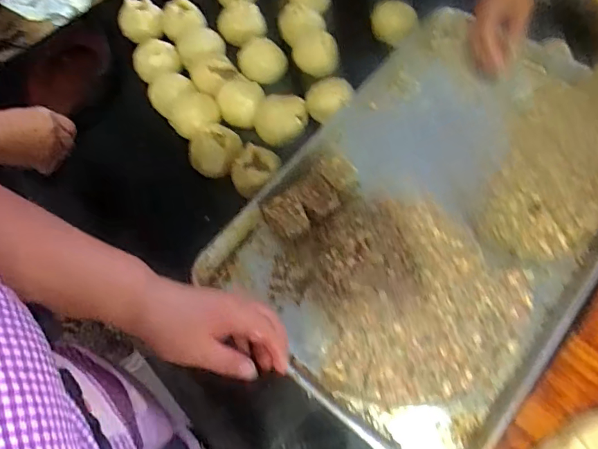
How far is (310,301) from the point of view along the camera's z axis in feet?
2.03

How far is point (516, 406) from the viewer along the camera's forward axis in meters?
0.50

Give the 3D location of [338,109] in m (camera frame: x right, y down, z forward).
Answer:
(0.060, -0.172, 0.696)

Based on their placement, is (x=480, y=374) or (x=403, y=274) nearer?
(x=480, y=374)

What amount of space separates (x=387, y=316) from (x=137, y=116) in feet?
1.91

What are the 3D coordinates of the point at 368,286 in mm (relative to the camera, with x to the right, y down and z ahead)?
(84, 74, 565)

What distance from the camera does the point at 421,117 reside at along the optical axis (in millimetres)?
780

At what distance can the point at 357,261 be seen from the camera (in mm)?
584

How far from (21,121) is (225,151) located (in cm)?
26.1

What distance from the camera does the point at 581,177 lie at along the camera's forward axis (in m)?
0.60

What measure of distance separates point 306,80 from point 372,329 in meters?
0.45

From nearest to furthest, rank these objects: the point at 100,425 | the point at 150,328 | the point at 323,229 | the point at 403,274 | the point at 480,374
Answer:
the point at 100,425, the point at 150,328, the point at 480,374, the point at 403,274, the point at 323,229

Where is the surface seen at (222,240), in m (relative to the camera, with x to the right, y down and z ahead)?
(-0.101, 0.020, 0.634)

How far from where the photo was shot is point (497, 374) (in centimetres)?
55.8

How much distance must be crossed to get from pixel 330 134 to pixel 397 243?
0.22m

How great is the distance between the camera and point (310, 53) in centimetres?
76.7

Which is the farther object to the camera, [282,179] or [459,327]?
[282,179]

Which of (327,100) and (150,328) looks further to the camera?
(327,100)

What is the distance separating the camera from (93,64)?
0.86 m

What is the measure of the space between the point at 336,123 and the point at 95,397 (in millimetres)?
495

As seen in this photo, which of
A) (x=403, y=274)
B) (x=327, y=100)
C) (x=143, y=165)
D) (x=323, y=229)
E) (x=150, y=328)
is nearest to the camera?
(x=150, y=328)

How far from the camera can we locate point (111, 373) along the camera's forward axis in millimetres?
384

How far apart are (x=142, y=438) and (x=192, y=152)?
44.7cm
